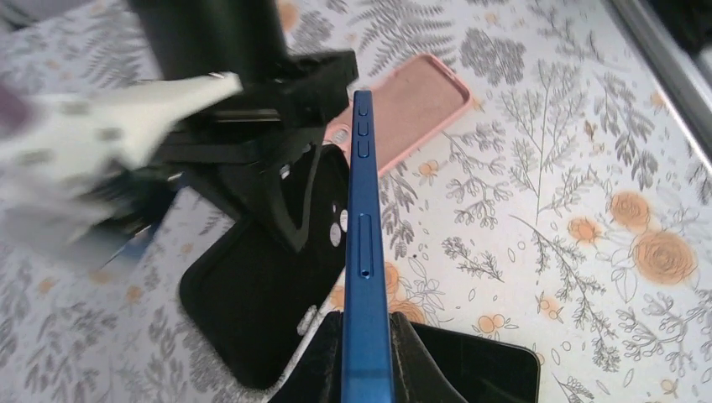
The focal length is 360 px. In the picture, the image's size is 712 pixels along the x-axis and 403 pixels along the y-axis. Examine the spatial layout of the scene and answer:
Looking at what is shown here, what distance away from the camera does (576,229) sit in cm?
28.8

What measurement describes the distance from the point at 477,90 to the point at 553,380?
0.249 meters

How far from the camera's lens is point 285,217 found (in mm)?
183

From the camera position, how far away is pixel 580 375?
10.19 inches

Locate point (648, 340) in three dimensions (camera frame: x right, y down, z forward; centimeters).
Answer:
(20.8, 10.0, 25.7)

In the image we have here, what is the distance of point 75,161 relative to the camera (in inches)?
3.34

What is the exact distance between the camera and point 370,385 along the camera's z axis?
0.068 meters

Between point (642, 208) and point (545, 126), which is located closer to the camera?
point (642, 208)

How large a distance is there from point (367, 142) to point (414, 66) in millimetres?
250

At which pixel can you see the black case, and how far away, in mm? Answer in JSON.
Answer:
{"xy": [244, 311], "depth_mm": 171}

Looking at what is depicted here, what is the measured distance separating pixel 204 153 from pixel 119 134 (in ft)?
0.165

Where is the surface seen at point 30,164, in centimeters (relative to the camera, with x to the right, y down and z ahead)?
(-7.1, -0.8, 7.8)

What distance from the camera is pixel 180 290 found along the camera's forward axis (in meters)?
0.150

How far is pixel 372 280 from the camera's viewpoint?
0.088 m

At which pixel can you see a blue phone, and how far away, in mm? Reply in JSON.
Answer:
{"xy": [363, 253], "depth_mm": 95}

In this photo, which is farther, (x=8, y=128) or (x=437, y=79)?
(x=437, y=79)

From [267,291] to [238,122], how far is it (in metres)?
0.088

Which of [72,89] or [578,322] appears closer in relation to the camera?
[578,322]

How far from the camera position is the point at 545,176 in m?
0.305
